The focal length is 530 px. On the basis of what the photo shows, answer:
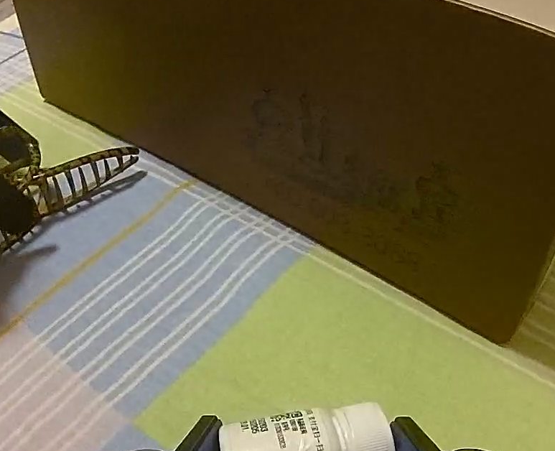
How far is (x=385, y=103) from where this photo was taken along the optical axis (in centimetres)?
15.9

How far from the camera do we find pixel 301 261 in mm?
220

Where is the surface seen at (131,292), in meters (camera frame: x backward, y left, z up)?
(-0.213, 0.060, -0.026)

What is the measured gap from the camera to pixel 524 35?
0.117m

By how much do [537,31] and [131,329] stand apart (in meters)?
0.170

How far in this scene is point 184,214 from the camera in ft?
0.809

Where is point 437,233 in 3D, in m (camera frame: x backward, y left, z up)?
(-0.175, -0.054, -0.002)

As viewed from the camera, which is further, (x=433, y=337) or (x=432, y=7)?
(x=433, y=337)

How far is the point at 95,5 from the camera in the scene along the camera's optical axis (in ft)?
0.774

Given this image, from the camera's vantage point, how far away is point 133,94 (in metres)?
0.259

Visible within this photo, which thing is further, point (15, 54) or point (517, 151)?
point (15, 54)

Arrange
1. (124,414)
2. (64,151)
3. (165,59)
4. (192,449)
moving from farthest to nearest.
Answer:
(64,151), (165,59), (124,414), (192,449)

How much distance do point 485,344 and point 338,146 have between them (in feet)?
0.294

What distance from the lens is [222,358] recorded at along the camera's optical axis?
7.34 inches

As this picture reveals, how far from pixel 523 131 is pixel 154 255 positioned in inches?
6.19

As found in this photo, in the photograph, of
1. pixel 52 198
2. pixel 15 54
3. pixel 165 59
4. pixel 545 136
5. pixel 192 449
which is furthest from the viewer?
pixel 15 54

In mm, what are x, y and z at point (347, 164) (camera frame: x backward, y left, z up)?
(-187, -24, 22)

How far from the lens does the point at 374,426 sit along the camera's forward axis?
12.2 cm

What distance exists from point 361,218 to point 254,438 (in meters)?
0.101

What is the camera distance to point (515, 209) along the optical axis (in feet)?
0.483

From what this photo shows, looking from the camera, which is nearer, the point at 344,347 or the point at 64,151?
the point at 344,347

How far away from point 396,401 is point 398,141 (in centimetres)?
8.5
